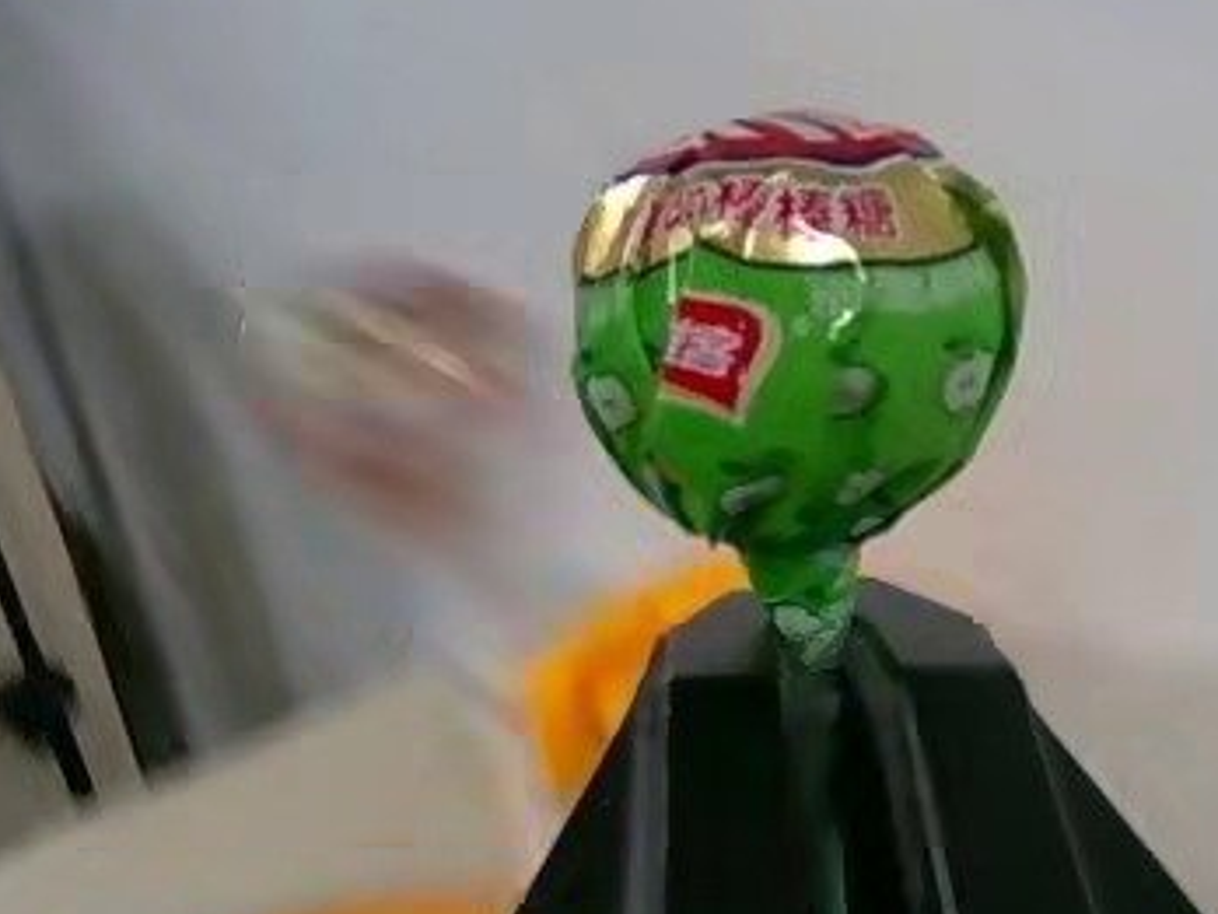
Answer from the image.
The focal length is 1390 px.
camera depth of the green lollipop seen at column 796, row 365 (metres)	0.078
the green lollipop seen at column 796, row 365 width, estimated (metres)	0.029
